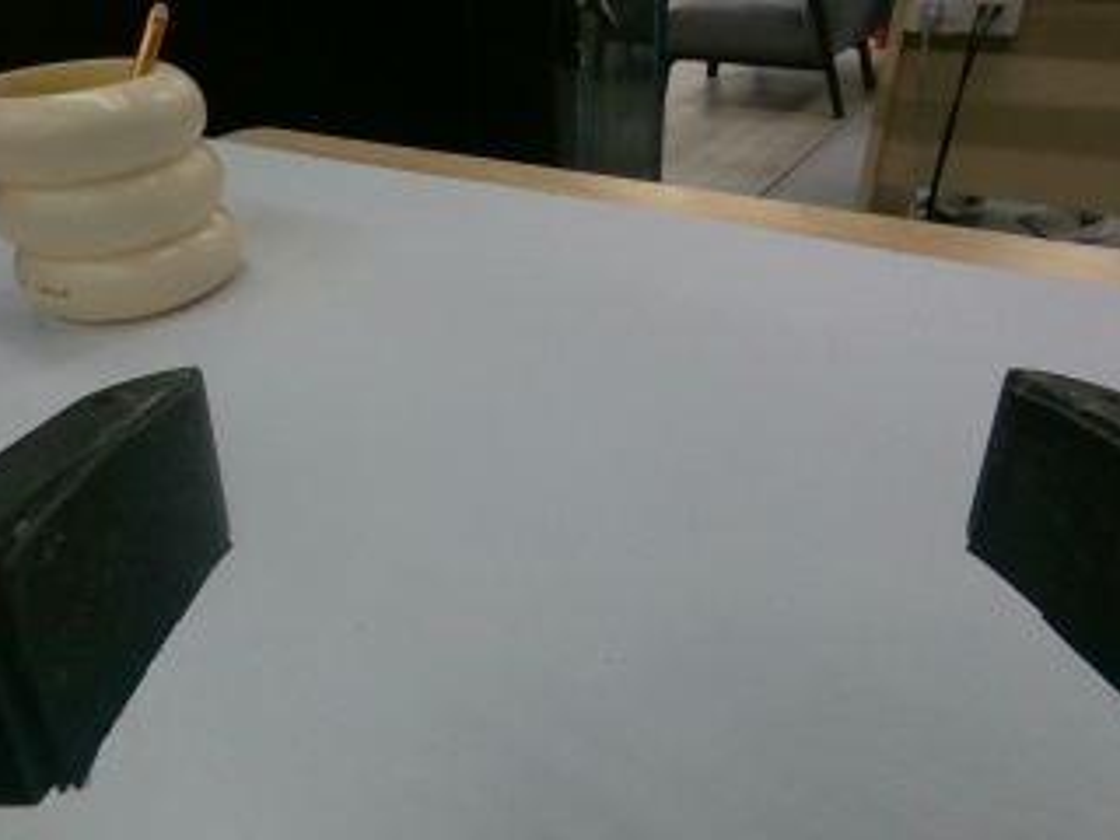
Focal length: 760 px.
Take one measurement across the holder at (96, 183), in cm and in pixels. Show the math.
Physical size ≈ 12.9 cm
Opposite edges: (49, 65), (154, 313)
Apparent size = √((154 − 49)² + (313 − 65)²) = 269 px
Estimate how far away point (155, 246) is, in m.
0.339
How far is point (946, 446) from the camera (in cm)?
24.8
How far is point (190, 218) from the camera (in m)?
0.343
